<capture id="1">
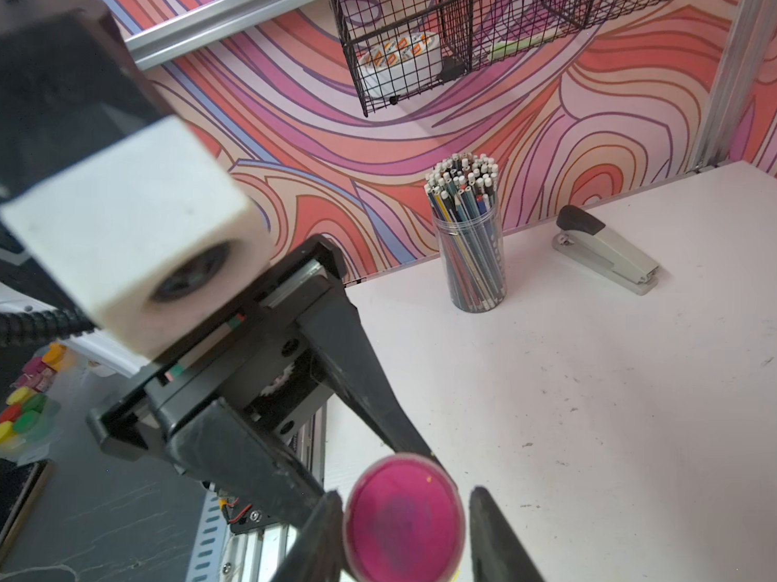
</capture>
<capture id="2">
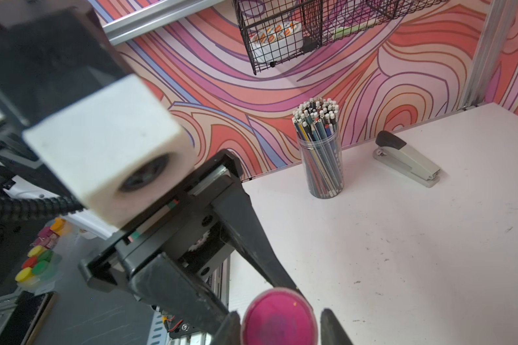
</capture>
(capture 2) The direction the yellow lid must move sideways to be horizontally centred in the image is right.
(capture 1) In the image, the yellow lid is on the left.
